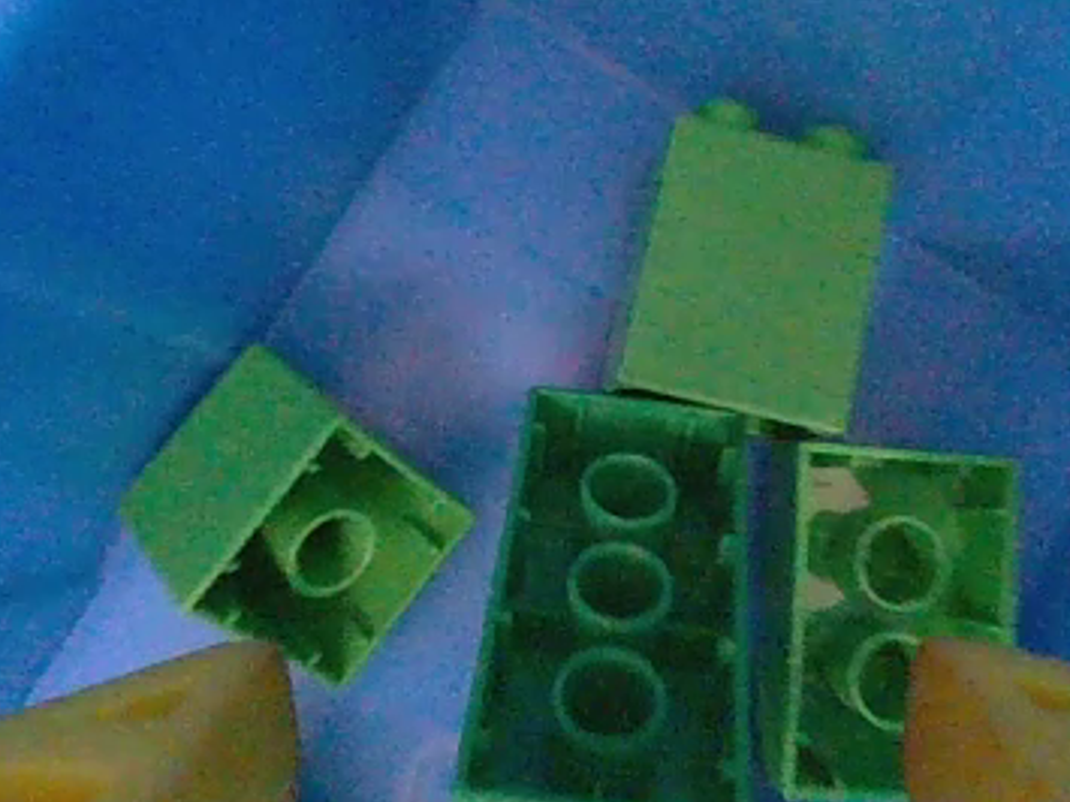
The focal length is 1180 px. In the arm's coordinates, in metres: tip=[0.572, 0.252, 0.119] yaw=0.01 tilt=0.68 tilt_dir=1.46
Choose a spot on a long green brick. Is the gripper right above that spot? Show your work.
Long green brick: pixel (604, 583)
Where the gripper would land: (562, 644)
Gap right in the image ≈ 0.006 m
Gap up in the image ≈ 0.006 m
Image right, in the arm's axes = (cos(yaw), sin(yaw)) = (cos(0.01), sin(0.01)) = (1.000, 0.010)
Image up, in the arm's axes = (-sin(yaw), cos(yaw)) = (-0.010, 1.000)
Move = gap right · image right + gap up · image up = 0.006 · (1.000, 0.010) + 0.006 · (-0.010, 1.000) = (0.006, 0.006) m
New position = tip + move = (0.572, 0.252) + (0.006, 0.006) = (0.578, 0.258) m
Length of the move = √(0.006² + 0.006²) = 0.008 m
Lined up (within 0.02 m)? 0.008 < 0.02, so yes
